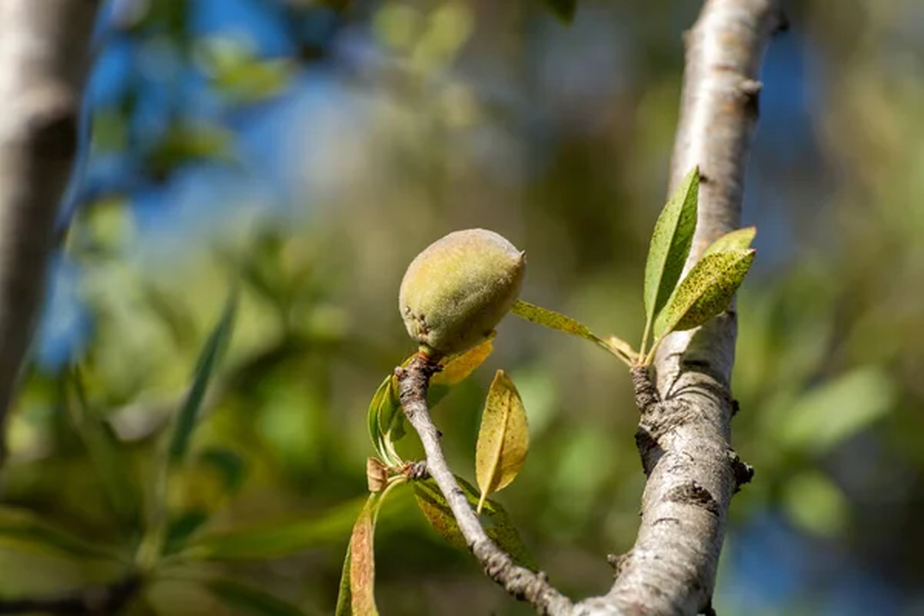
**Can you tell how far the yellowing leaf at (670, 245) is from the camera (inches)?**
That's 15.6 in.

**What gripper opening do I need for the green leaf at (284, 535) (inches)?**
Maybe 0.5 in.

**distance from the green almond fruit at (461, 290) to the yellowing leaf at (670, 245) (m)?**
It's about 0.056 m.

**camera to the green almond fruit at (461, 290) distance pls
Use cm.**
It's 37.2 cm away.

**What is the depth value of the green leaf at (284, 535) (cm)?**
54.9 cm from the camera.

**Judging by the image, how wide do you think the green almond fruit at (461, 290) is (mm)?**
It measures about 30 mm.

